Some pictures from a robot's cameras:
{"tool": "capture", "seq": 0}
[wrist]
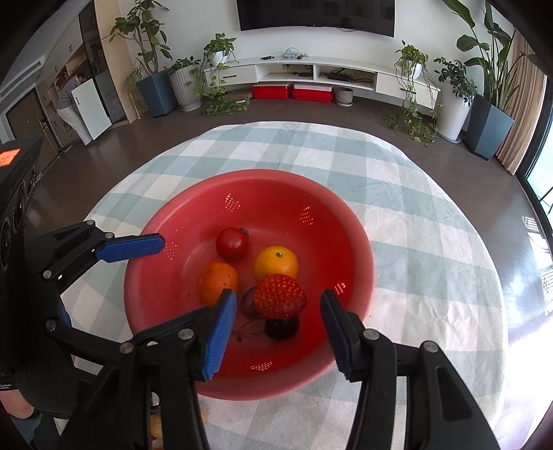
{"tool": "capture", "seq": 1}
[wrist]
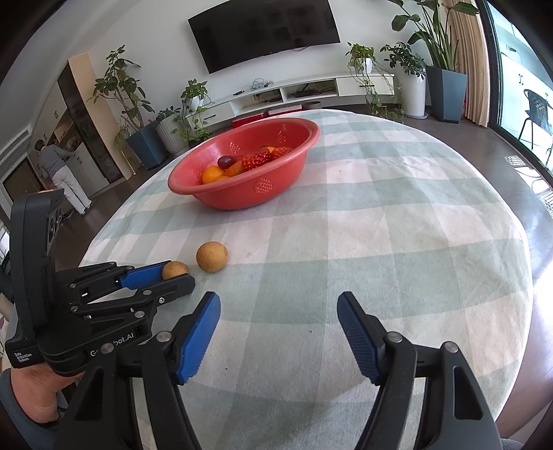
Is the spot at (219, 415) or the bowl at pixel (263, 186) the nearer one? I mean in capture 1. The spot at (219, 415)
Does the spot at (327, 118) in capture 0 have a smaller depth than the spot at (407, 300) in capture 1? No
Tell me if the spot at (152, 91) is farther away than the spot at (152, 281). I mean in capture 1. Yes
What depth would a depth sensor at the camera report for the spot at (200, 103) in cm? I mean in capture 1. 173.9 centimetres
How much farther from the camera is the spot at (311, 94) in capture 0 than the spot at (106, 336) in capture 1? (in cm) 145.1 centimetres
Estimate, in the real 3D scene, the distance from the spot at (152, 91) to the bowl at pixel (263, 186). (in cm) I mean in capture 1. 270.8 centimetres
